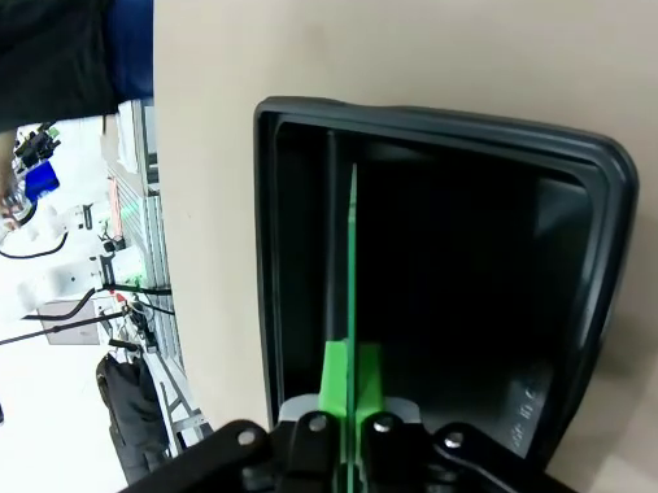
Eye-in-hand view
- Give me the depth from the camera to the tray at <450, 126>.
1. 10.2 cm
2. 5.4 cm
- 1. 10.2 cm
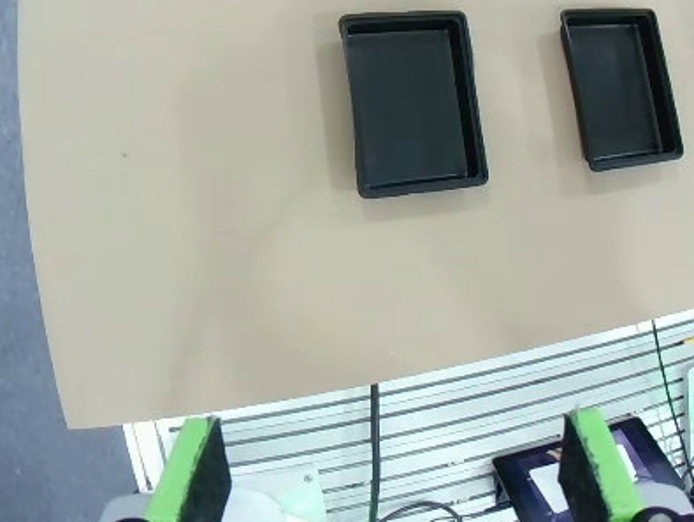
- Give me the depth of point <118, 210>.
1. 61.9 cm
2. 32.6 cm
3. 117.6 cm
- 1. 61.9 cm
